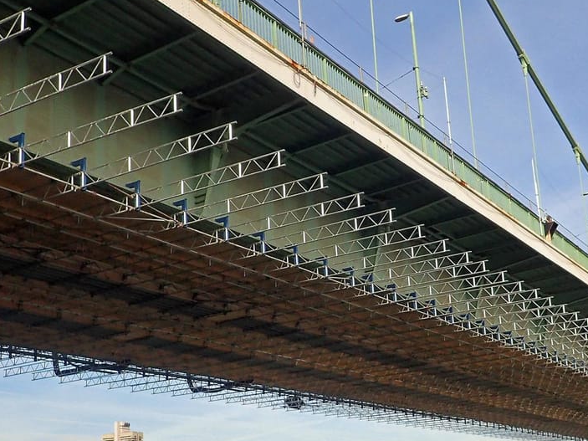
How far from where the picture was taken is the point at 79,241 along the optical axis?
966 inches

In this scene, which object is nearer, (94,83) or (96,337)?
(94,83)

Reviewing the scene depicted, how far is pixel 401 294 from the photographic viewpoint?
103 feet

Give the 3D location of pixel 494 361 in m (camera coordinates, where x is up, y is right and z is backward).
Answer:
(-7.48, 10.70, -46.20)

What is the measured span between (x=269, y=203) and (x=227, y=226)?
2393mm

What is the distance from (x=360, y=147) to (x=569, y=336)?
25.8 meters

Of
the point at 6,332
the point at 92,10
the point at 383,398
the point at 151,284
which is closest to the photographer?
the point at 92,10

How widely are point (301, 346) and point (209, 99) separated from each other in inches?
878

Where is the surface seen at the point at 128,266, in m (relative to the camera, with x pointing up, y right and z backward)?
(-1.42, -5.13, -27.07)

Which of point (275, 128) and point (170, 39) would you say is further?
point (275, 128)

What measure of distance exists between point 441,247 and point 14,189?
17.2 metres

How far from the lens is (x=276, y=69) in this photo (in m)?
19.3

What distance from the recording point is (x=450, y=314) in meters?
34.7

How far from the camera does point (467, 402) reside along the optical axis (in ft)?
201

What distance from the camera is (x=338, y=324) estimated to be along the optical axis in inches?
1438

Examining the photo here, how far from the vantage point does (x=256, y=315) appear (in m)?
34.1

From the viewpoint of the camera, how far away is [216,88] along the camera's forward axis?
19.7 meters

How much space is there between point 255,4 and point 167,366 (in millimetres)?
27662

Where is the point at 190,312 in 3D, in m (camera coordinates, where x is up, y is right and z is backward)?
(-3.47, -3.91, -33.00)

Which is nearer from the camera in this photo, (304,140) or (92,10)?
(92,10)

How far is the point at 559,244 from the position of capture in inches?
1408

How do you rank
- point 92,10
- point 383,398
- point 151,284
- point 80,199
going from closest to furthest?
1. point 92,10
2. point 80,199
3. point 151,284
4. point 383,398

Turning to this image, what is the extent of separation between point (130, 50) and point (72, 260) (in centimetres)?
997
